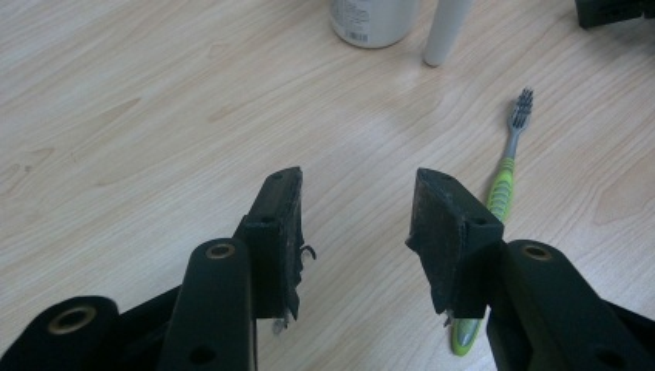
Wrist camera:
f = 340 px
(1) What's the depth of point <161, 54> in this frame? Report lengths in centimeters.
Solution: Close to 28.1 centimeters.
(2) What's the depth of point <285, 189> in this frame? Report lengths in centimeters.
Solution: Close to 9.4 centimeters.
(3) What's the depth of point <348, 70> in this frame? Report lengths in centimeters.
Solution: Close to 26.7 centimeters.
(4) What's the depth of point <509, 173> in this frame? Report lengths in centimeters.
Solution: Close to 21.7 centimeters.
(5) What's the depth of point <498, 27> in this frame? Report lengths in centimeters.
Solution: Close to 27.9 centimeters.
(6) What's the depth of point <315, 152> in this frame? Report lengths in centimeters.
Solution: Close to 24.1 centimeters.
